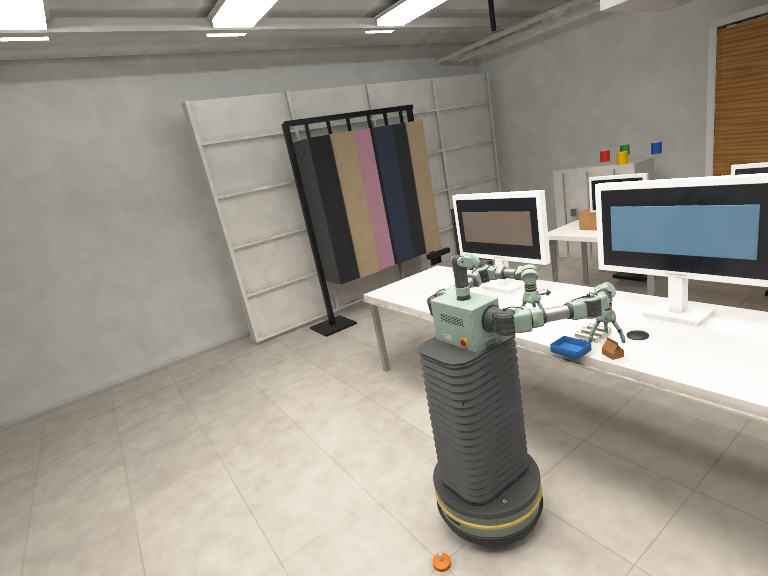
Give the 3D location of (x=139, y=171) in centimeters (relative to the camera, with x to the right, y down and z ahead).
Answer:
(-271.8, -129.5, 487.0)

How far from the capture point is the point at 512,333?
1.839 metres

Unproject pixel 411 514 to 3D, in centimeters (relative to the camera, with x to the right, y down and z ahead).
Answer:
(15.3, 125.7, 243.0)

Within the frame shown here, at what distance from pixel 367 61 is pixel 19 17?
4.239 meters

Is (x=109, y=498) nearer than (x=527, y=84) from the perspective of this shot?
Yes

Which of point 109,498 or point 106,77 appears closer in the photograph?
point 109,498

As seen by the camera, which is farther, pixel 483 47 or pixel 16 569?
pixel 483 47

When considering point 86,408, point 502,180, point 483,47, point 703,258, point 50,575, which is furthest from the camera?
point 502,180

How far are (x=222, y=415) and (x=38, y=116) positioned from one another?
3.472 m

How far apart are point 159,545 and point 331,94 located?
491.5 centimetres

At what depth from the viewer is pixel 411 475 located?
107.09 inches

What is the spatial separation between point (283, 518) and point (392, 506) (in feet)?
2.143

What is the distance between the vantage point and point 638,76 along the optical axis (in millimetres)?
5574

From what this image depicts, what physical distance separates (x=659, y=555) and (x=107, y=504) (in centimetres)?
331.1

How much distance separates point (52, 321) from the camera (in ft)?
15.110

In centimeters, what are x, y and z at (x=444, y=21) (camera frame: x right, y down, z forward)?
(73.3, -323.0, 530.9)

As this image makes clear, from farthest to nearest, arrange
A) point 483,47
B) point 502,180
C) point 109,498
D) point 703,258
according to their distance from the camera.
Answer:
point 502,180 > point 483,47 > point 109,498 > point 703,258

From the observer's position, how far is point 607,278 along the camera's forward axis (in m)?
5.267

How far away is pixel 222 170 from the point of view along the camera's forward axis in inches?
190.79

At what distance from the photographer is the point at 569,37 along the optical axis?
6.105m

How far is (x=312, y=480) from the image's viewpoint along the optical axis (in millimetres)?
2847

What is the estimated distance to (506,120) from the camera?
735.3cm

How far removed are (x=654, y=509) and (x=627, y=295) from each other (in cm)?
125.4
